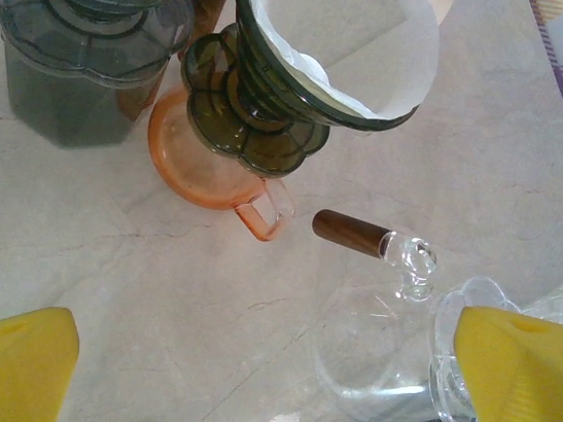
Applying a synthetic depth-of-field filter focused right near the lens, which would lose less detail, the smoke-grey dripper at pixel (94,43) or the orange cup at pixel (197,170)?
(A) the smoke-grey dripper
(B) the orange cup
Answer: A
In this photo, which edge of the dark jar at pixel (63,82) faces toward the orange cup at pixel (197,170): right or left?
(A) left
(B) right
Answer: B
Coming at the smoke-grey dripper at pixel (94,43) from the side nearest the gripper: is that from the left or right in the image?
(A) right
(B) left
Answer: A
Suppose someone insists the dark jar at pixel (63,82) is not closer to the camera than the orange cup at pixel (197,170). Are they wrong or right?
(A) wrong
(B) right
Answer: A
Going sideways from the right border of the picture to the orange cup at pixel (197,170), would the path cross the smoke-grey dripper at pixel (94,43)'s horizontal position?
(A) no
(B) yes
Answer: A
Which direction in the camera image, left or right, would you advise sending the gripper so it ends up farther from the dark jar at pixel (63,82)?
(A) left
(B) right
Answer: B
